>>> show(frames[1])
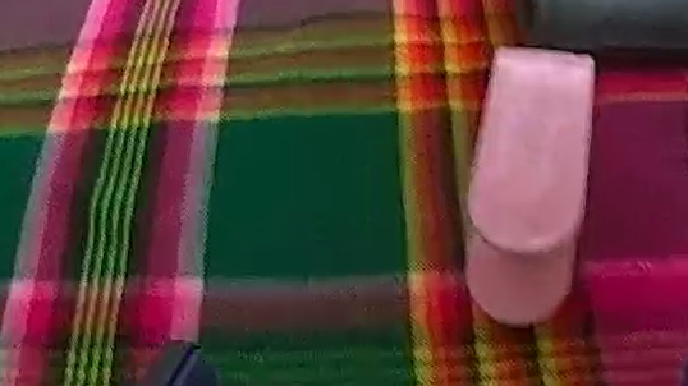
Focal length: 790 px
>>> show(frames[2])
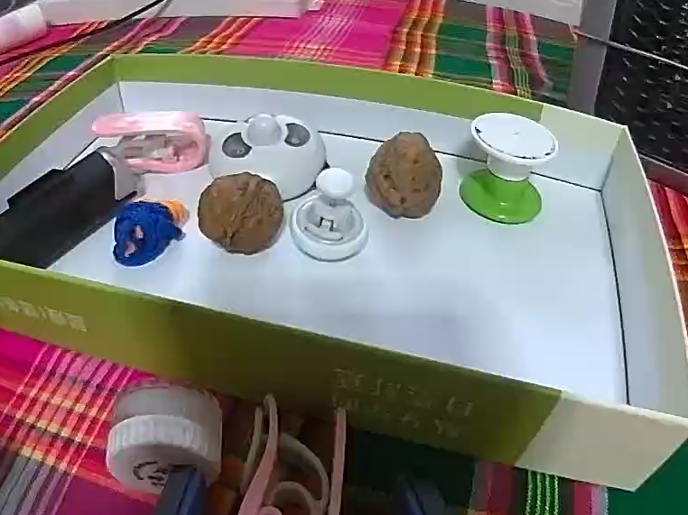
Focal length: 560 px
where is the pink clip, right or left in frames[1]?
Right.
